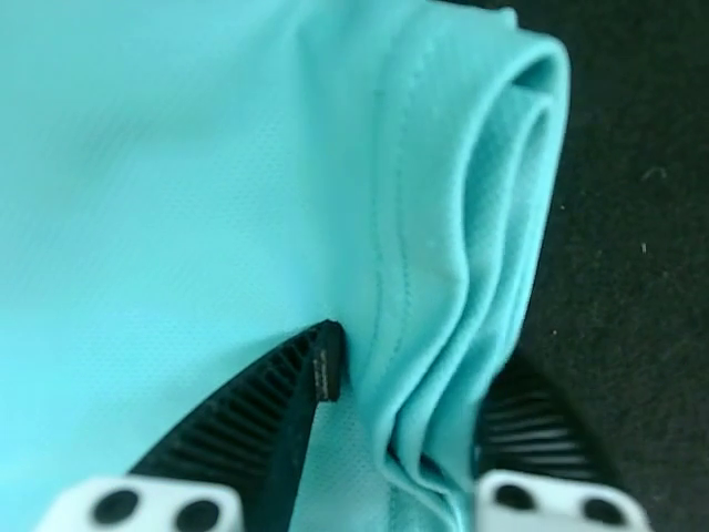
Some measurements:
Question: What's the distance between the point at (x=685, y=380) and the teal shirt @ (x=167, y=166)?
A. 24.2 centimeters B. 13.0 centimeters
Answer: B

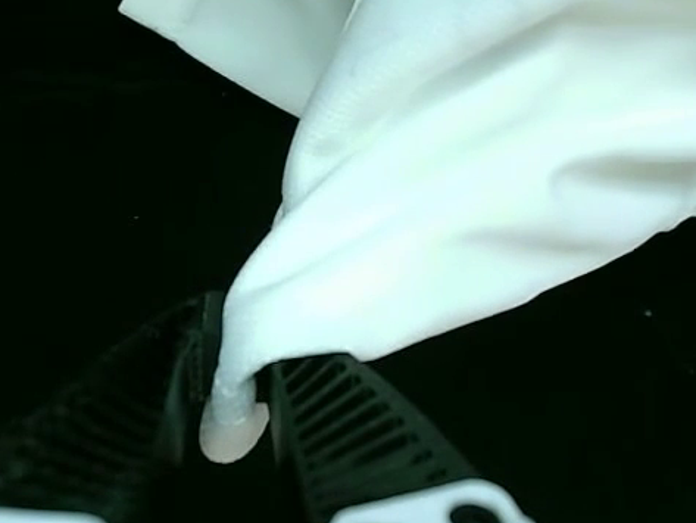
Question: What's the distance between the point at (x=125, y=234) and the point at (x=267, y=155)?
A. 2.8 centimeters B. 5.1 centimeters
Answer: B

